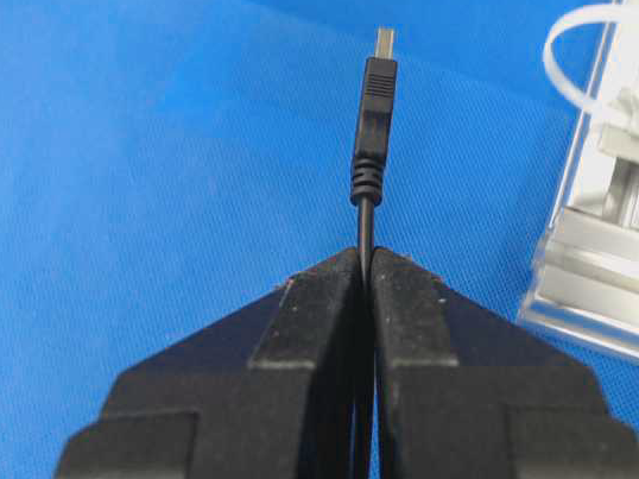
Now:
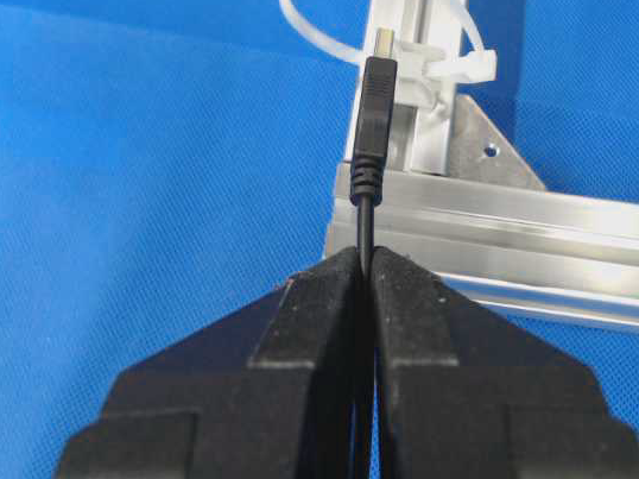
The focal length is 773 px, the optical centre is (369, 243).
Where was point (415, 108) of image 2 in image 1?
out of view
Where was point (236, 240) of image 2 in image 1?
[432, 264]
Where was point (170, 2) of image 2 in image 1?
[391, 20]
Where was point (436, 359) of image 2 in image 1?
on the gripper
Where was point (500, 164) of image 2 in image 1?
out of view
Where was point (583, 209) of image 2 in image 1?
out of view
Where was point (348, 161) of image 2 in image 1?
[571, 208]
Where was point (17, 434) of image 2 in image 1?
hidden
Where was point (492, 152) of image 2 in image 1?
out of view
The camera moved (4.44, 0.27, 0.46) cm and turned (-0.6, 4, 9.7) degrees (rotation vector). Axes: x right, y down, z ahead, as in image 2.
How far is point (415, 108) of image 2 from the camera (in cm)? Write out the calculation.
Same point in image 1: out of view, so can't triangulate
Depth by eye ≈ 22.3 cm
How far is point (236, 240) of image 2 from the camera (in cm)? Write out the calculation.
Same point in image 1: (432, 264)
Lens distortion: small
With the camera's turn undone = (432, 264) rotated by (0.6, -4, -9.7) degrees = (380, 250)
Disparity in x = 380 - 236 = 144 px
Pixels from centre = 380 - 369 = 11 px
Depth = (focal length · move right - pixels from centre · move ahead) / disparity = (773 · 4.44 - 11 · 0.46) / 144 = (3432.12 - 5.06) / 144 = 3427.06 / 144 = 23.8 cm
